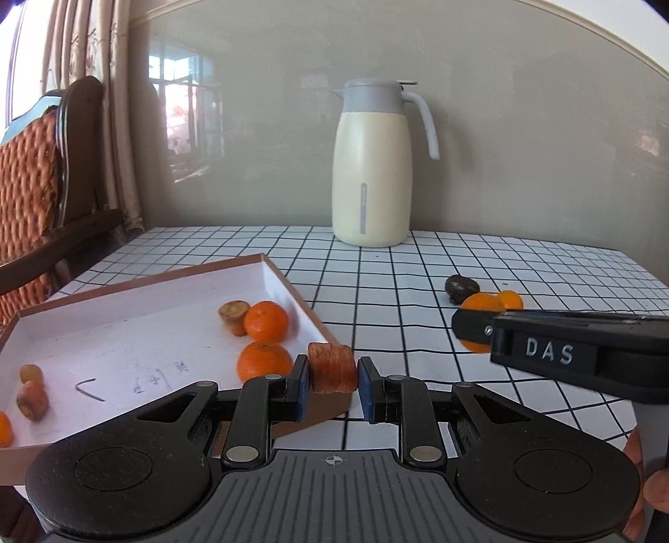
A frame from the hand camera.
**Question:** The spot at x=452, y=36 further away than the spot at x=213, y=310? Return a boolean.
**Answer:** true

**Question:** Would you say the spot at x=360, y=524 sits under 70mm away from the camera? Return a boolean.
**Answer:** true

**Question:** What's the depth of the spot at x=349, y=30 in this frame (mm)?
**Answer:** 447

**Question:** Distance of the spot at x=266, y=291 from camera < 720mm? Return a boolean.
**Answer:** true

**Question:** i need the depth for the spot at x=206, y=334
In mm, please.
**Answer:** 288

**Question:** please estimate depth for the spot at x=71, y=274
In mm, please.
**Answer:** 469

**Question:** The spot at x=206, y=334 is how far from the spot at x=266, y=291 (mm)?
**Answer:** 96

